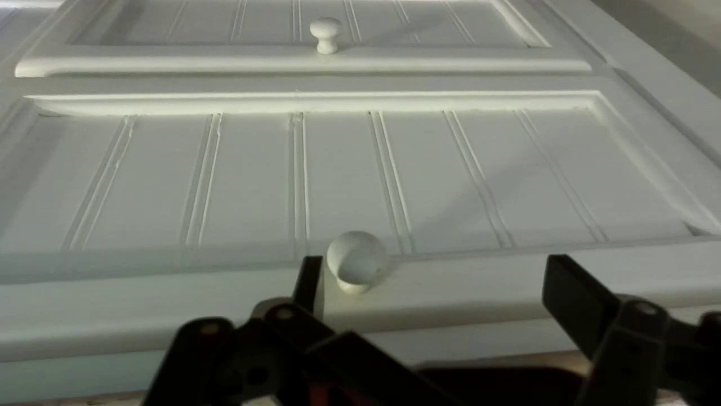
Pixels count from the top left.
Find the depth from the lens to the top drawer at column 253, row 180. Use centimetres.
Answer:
Maybe 24.7 centimetres.
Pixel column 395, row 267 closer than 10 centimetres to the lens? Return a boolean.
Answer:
false
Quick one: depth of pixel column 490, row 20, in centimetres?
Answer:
That's 42.7 centimetres.
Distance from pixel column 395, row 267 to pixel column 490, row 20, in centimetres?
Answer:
33.5 centimetres
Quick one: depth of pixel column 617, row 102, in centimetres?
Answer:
31.5 centimetres or so.
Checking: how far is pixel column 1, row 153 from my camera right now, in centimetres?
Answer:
Around 24.3 centimetres.
